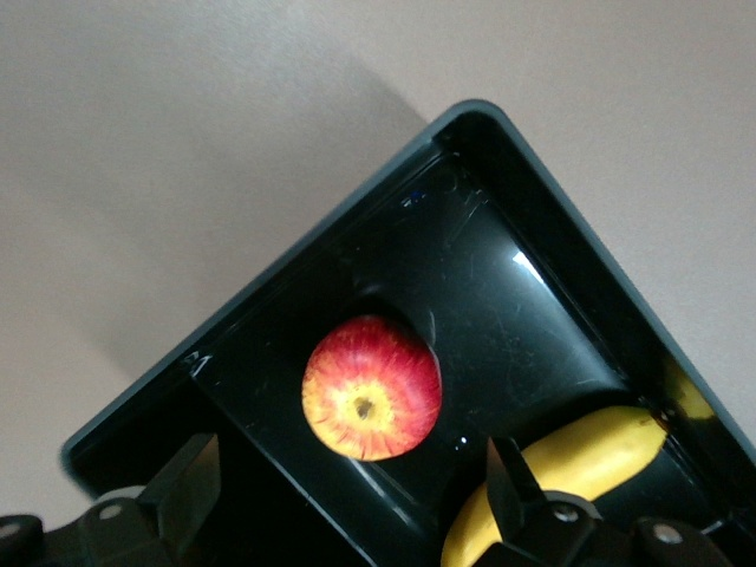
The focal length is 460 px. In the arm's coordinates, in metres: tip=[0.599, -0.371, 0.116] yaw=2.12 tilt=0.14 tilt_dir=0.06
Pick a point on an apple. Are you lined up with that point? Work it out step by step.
Apple: at (371, 384)
Where the gripper would land: (368, 390)
Gap right in the image ≈ 0.001 m
Gap up in the image ≈ 0.003 m
Image right, in the arm's axes = (cos(yaw), sin(yaw)) = (cos(2.12), sin(2.12)) = (-0.522, 0.853)
Image up, in the arm's axes = (-sin(yaw), cos(yaw)) = (-0.853, -0.522)
Move = gap right · image right + gap up · image up = 0.001 · (-0.522, 0.853) + 0.003 · (-0.853, -0.522) = (-0.003, -0.001) m
Target = tip + move = (0.599, -0.371) + (-0.003, -0.001) = (0.596, -0.372) m
Length of the move = √((-0.003)² + (-0.001)²) = 0.003 m
Lined up (within 0.02 m)? 0.003 < 0.02, so yes
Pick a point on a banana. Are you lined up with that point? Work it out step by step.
Banana: at (584, 460)
Where the gripper would land: (368, 390)
Gap right in the image ≈ 0.118 m
Gap up in the image ≈ -0.057 m
Image right, in the arm's axes = (cos(yaw), sin(yaw)) = (cos(2.12), sin(2.12)) = (-0.522, 0.853)
Image up, in the arm's axes = (-sin(yaw), cos(yaw)) = (-0.853, -0.522)
Move = gap right · image right + gap up · image up = 0.118 · (-0.522, 0.853) + (-0.057) · (-0.853, -0.522) = (-0.013, 0.130) m
Target = tip + move = (0.599, -0.371) + (-0.013, 0.130) = (0.586, -0.241) m
Length of the move = √((-0.013)² + 0.130²) = 0.131 m
Lined up (within 0.02 m)? 0.131 ≥ 0.02, so no
